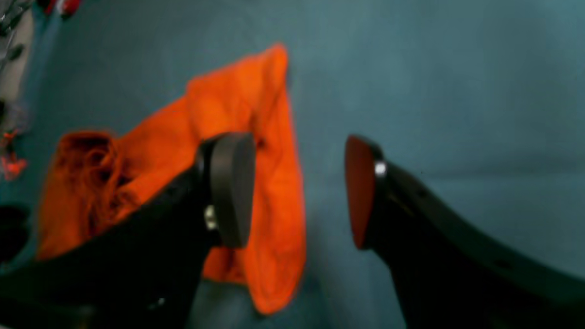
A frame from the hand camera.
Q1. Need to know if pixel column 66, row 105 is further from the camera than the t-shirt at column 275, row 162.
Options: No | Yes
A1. Yes

